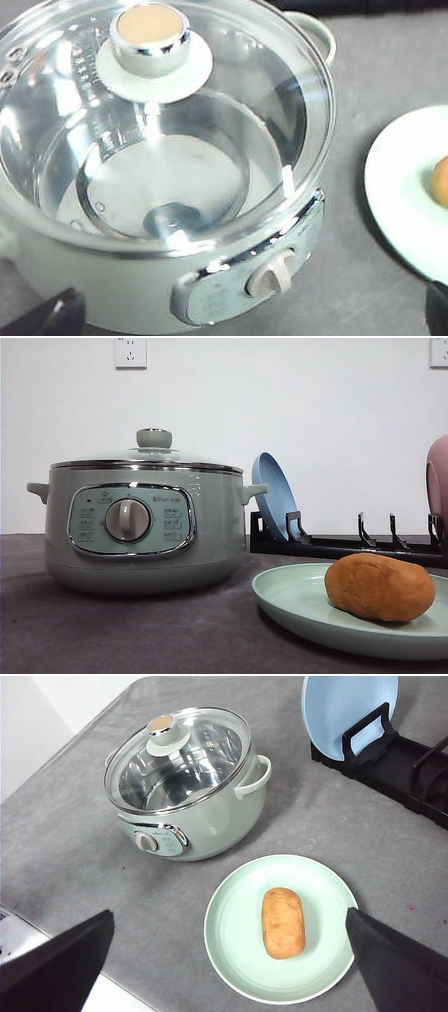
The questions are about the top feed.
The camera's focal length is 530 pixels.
I'm wondering how far point (40,250) is from the pale green plate seen at (407,199). roughly 31.7 cm
So is the pale green plate seen at (407,199) further from the camera than 100 cm, would you say? no
In the actual world, point (133,276) is how far from point (205,185)? roughly 15.5 cm
What depth does the camera see point (205,185) at? roughly 44.8 cm
how far away is point (40,250) from the camera in this shot roughly 31.0 cm
If you measured straight from point (408,21) to point (297,178) with a ruler, what would you get? roughly 38.3 cm
